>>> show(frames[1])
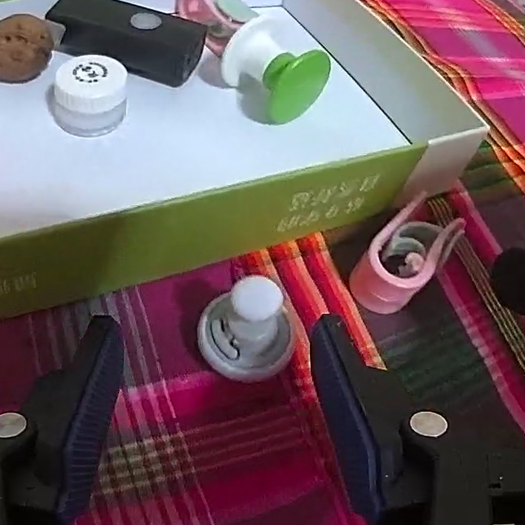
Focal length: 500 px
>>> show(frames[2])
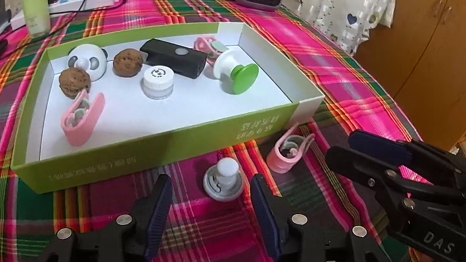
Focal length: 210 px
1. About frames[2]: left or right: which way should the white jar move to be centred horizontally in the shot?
right
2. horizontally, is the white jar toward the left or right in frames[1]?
left
